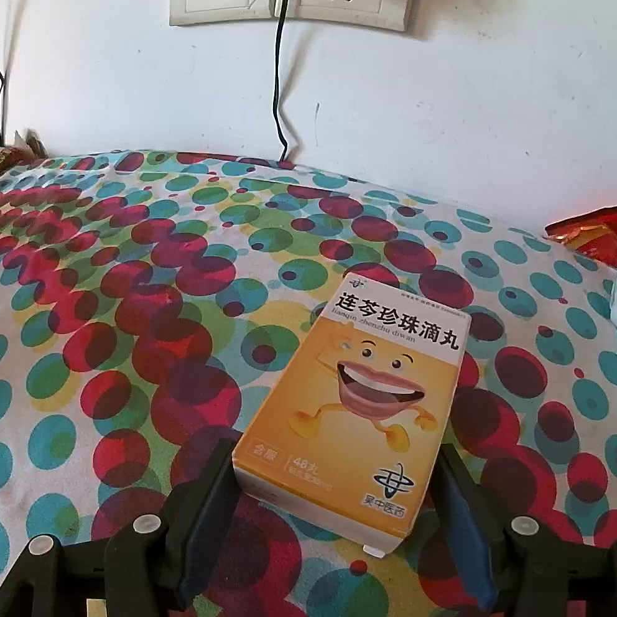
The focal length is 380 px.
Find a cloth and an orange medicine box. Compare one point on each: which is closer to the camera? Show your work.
Cloth: pixel (97, 316), depth ≈ 15.7 cm
Orange medicine box: pixel (343, 440), depth ≈ 9.8 cm
Depths: 9.8 < 15.7
Answer: orange medicine box
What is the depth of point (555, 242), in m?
0.245
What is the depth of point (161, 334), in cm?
15.4
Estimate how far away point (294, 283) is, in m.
0.181
